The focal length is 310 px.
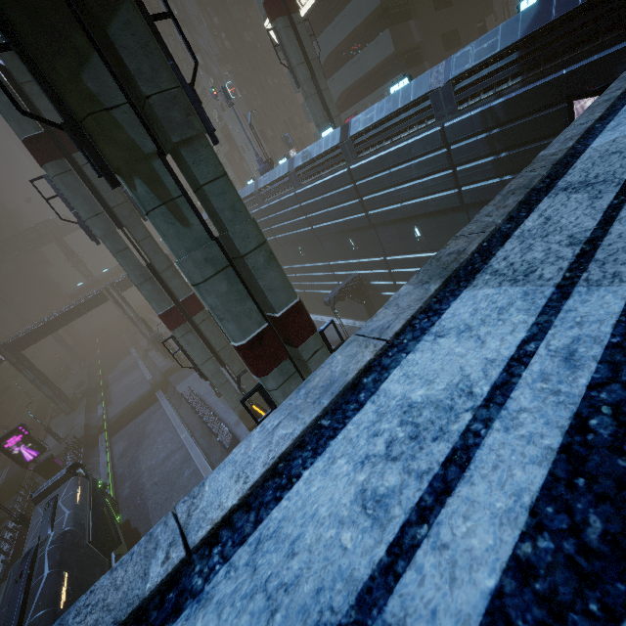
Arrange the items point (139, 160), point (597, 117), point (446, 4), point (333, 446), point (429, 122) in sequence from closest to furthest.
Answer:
point (333, 446) < point (597, 117) < point (139, 160) < point (429, 122) < point (446, 4)

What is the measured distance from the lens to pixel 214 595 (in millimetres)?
1024

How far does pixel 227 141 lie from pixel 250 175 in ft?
20.4

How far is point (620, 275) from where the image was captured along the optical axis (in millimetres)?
1340

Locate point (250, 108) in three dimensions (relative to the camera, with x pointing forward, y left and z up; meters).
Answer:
(45.44, 9.02, 29.75)

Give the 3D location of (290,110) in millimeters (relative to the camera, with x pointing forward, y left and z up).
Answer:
(48750, 3428, 31611)

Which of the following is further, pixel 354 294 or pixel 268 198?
pixel 268 198

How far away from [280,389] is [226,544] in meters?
7.44

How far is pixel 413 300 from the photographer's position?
6.26ft

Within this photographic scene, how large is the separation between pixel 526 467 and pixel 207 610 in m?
1.07

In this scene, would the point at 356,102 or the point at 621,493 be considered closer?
the point at 621,493

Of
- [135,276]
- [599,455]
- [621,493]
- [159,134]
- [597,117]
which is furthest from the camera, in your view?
[135,276]

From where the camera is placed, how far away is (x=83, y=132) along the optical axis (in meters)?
5.92

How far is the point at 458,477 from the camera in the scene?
3.13ft

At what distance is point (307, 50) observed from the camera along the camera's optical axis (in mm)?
20266

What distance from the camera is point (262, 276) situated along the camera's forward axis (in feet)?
26.0

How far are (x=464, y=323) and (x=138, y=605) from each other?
1.72 metres

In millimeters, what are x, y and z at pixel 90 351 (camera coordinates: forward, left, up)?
(78250, 55631, -9659)

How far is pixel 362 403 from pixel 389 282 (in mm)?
21103

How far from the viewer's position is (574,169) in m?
2.59

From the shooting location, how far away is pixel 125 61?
596 centimetres

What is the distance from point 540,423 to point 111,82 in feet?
26.6
